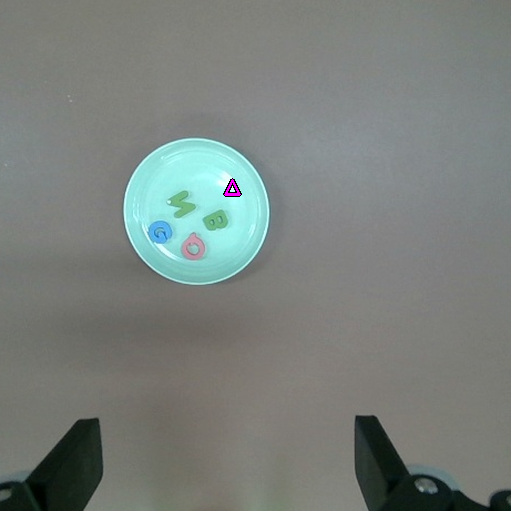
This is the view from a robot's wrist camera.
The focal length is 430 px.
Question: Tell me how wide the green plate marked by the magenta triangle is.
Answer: 7.8 in.

